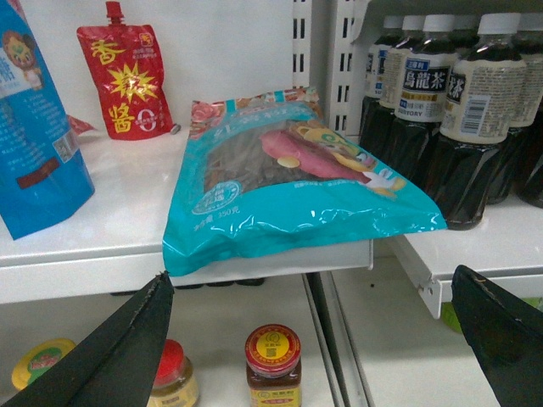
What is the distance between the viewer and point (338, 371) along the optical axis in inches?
20.74

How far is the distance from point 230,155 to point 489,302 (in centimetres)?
28.8

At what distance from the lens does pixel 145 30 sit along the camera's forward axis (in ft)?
1.473

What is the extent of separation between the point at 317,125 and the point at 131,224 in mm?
220

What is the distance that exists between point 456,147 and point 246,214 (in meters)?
0.231

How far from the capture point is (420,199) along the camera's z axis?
0.250 meters

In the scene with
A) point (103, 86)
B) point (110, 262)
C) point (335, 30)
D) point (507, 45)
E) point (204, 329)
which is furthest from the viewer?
point (204, 329)

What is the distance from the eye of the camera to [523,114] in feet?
1.199

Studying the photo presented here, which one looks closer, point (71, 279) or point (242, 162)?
point (71, 279)

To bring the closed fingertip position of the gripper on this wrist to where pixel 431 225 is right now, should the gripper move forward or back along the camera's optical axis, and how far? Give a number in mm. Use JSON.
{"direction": "forward", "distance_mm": 137}

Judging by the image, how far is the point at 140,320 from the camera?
3.07 inches

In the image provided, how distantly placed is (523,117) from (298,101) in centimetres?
27.9

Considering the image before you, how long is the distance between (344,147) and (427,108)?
0.384ft

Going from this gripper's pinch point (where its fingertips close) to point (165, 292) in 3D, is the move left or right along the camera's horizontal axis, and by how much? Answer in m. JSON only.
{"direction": "left", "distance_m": 0.040}

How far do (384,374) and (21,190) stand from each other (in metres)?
0.500

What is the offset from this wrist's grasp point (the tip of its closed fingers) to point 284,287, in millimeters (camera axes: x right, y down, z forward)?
(1, 123, 566)

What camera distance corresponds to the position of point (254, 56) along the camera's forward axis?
52.0 centimetres

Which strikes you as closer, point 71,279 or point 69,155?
point 71,279

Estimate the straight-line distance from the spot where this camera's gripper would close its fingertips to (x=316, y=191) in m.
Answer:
0.160

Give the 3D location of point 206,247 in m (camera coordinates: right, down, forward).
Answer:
(-0.050, 0.023, 0.233)

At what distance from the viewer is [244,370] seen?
0.506 m

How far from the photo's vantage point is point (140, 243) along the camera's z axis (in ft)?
0.869

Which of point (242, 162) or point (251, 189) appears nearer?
point (251, 189)

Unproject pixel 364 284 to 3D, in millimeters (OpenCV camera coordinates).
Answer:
(165, 138, 660)

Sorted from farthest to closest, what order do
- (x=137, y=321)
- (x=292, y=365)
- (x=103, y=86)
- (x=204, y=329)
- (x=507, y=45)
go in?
(x=204, y=329), (x=103, y=86), (x=292, y=365), (x=507, y=45), (x=137, y=321)

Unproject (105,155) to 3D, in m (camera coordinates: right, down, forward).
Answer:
(-0.229, -0.077, 0.443)

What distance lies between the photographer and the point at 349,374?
0.510 meters
